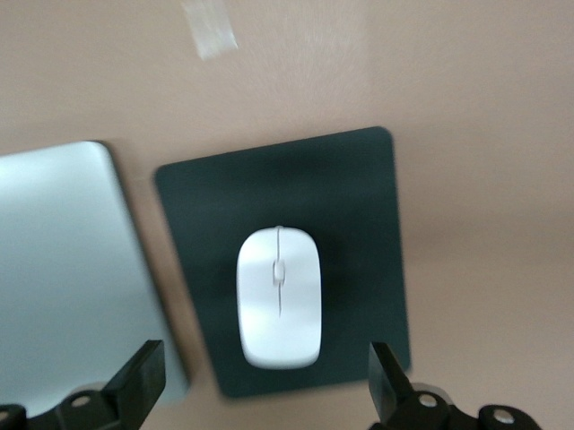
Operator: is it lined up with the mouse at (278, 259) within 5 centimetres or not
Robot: Yes
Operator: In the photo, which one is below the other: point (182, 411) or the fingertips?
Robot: Point (182, 411)
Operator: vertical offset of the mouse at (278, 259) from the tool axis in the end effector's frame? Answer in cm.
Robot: 2.6 up
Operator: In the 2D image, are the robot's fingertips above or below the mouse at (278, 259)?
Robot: Below
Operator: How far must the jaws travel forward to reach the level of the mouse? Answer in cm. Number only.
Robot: 8.4
